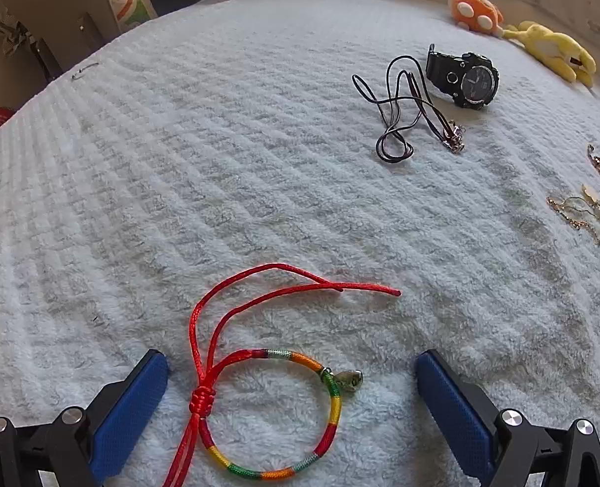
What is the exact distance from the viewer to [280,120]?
186 millimetres

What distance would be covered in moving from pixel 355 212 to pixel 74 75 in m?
0.499

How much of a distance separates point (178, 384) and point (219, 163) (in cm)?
11.6

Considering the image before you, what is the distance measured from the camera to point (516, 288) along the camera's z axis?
11.3 centimetres

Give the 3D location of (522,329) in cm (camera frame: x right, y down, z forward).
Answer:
(9.6, 3.4, 10.1)

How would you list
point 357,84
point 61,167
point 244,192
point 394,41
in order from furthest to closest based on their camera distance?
point 394,41 > point 357,84 > point 61,167 > point 244,192

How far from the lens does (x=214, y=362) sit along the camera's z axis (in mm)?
97

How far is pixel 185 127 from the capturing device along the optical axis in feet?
0.618

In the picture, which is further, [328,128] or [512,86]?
[512,86]

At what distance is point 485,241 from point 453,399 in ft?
0.284

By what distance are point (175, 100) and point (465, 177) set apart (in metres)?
0.223

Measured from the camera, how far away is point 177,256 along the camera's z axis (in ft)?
0.410

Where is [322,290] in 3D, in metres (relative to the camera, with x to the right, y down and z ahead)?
(0.009, 0.018, 0.114)

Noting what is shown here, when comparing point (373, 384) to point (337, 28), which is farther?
point (337, 28)

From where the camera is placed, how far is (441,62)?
207 millimetres

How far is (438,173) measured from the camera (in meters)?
0.158

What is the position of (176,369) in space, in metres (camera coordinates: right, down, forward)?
(-0.044, 0.045, 0.096)

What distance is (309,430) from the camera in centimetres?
8.3

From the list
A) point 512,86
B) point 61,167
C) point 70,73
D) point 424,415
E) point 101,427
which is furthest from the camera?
point 70,73

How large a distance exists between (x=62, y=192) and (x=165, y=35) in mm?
382

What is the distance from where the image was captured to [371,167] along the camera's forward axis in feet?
0.520

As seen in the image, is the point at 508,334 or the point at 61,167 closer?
the point at 508,334

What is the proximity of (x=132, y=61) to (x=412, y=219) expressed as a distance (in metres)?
0.404
